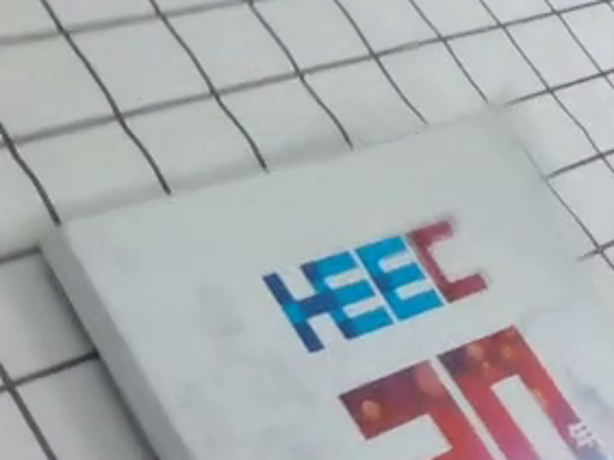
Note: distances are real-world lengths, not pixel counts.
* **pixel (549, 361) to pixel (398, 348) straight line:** 3.0 inches
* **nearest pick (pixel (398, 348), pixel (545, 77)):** Pixel (398, 348)
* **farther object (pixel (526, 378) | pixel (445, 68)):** Pixel (445, 68)
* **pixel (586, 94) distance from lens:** 27.1 inches
